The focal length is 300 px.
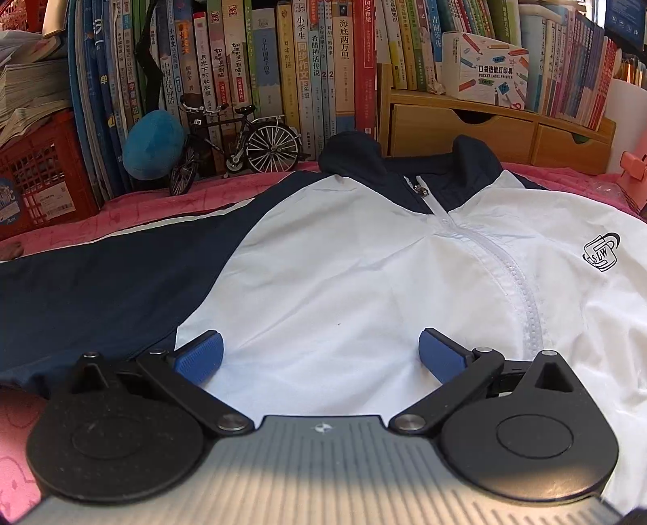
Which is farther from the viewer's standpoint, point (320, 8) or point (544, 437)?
point (320, 8)

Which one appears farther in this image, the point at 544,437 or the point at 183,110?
the point at 183,110

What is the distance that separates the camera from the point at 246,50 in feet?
0.90

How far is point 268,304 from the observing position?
154 millimetres

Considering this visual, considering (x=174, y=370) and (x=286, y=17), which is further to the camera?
(x=286, y=17)

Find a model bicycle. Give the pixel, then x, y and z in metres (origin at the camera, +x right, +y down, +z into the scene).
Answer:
(239, 141), at (-0.094, -0.135, 0.314)

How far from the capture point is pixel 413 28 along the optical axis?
0.30m

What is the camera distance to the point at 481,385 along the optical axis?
0.07 meters

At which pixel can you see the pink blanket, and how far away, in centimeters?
(134,210), 27.5 centimeters

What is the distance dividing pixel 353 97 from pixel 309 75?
0.192 feet

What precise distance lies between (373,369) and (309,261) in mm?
75

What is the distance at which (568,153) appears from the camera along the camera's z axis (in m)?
0.35

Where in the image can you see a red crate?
(36, 177)

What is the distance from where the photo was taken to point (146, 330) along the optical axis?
139mm

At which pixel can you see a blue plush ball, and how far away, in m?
[151, 145], 0.252 m

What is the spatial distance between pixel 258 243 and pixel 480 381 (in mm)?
155

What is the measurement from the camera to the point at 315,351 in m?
0.14

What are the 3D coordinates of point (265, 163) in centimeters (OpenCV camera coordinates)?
(-6.4, -10.9, 32.4)

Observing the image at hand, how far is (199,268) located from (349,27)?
1.005ft

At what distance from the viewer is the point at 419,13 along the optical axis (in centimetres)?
28.4

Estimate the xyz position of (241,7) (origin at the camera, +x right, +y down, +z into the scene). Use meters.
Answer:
(-0.090, -0.281, 0.237)
